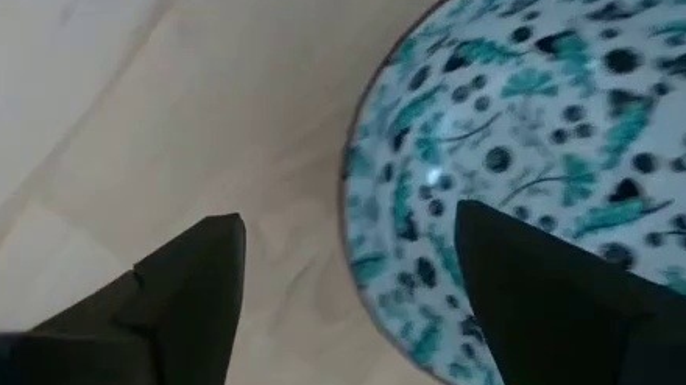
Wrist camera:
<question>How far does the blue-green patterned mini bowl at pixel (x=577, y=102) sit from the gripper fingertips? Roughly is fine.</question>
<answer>Distance from the fingertips to the blue-green patterned mini bowl at pixel (x=577, y=102): 100 mm.</answer>
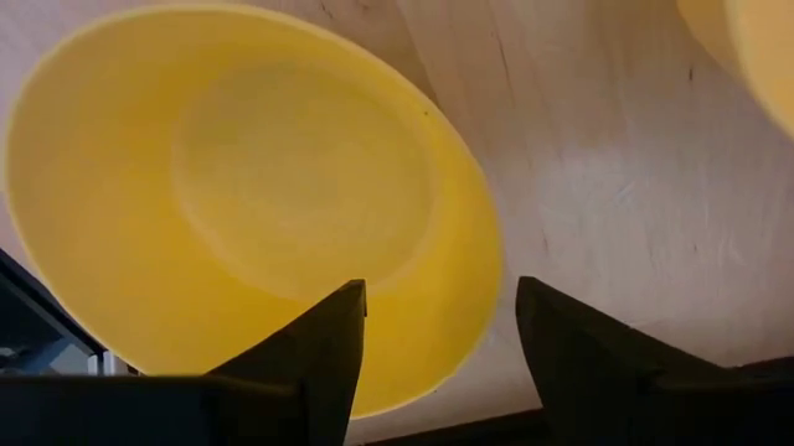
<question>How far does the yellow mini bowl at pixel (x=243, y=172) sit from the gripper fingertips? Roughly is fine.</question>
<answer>Distance from the fingertips to the yellow mini bowl at pixel (x=243, y=172): 74 mm.</answer>
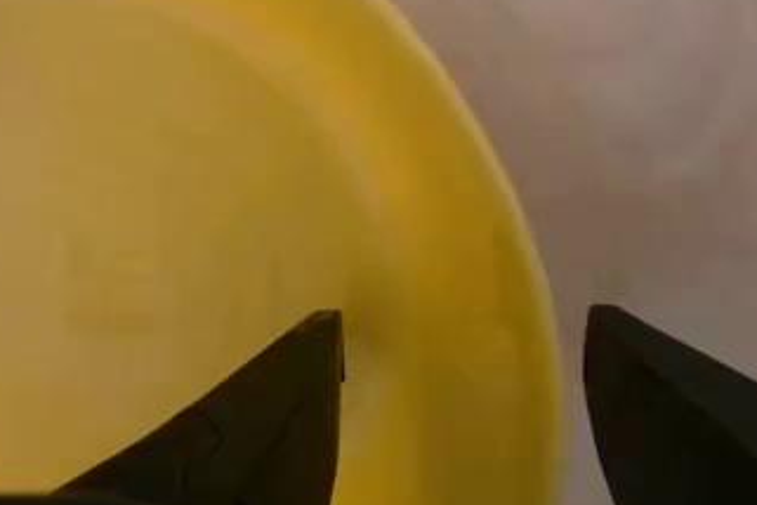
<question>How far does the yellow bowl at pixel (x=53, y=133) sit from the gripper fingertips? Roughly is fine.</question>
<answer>Distance from the fingertips to the yellow bowl at pixel (x=53, y=133): 67 mm.</answer>
